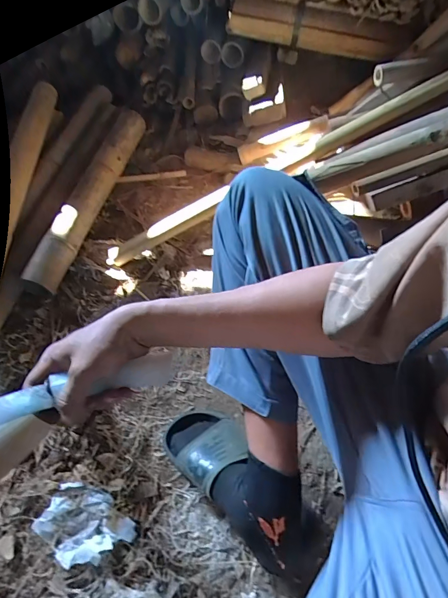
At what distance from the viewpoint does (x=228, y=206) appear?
499 mm

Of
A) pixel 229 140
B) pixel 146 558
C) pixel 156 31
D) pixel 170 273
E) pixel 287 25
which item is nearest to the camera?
pixel 146 558

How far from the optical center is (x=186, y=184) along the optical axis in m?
1.095

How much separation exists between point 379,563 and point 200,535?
1.185 feet

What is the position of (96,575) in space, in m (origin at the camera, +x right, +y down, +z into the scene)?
(-0.204, 0.440, 0.583)

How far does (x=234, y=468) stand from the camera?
1.868 ft

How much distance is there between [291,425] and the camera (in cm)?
49.7

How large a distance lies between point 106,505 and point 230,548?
218mm

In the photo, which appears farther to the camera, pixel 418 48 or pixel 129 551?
pixel 418 48

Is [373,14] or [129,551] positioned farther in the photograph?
[373,14]

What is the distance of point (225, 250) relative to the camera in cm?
51.3

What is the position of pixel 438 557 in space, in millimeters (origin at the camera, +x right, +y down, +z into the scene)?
(174, 209, 296)

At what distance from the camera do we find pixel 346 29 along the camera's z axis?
1.224 m

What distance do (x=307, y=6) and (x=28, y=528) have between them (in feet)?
5.977

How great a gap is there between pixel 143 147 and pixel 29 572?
1.129m

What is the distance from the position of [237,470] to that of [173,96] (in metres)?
1.313

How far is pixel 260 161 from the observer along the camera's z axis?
104.4 cm

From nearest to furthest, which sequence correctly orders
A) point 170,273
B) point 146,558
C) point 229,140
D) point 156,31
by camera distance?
point 146,558, point 170,273, point 229,140, point 156,31

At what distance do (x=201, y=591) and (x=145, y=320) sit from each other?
47.0cm

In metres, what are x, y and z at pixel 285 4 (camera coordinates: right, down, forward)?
(0.233, -1.116, 1.384)

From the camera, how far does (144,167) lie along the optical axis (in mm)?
1185

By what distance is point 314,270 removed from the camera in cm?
37.5

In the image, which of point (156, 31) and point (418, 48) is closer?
point (418, 48)
